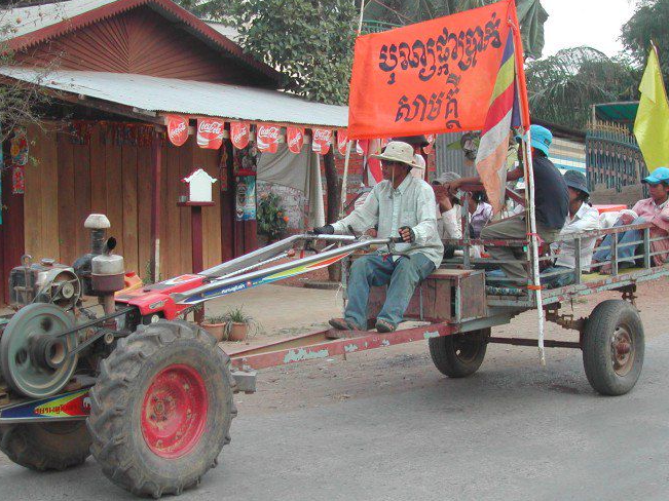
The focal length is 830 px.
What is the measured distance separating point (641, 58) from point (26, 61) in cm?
2030

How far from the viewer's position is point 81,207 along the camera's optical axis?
1229 centimetres

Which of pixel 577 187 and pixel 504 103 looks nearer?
pixel 504 103

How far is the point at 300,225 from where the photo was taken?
1865 centimetres

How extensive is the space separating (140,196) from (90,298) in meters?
7.99

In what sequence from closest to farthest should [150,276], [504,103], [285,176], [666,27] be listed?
[504,103], [150,276], [285,176], [666,27]

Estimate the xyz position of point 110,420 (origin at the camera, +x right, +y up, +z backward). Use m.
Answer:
(-1.15, -0.87, -4.24)

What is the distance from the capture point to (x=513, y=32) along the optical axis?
6162 mm

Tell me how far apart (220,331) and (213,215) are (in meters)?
5.12

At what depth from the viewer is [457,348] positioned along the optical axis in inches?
301

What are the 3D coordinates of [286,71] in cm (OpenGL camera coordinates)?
(-90, 333, -1543)

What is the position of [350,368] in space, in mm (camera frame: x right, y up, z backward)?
(164, -1176, -8315)

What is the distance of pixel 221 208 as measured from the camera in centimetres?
1442

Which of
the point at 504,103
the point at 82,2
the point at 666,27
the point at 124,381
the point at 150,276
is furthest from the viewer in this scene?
the point at 666,27

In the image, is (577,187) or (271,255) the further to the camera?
(577,187)

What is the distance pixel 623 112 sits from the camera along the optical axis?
21709mm

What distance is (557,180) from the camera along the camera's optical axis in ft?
21.8

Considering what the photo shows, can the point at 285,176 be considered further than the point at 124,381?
Yes

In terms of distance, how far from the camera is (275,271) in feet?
17.0

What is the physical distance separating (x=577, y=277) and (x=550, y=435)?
1560 millimetres

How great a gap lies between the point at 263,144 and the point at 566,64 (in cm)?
1907

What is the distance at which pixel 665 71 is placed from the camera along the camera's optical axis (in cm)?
2348

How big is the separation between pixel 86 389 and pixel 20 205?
747cm
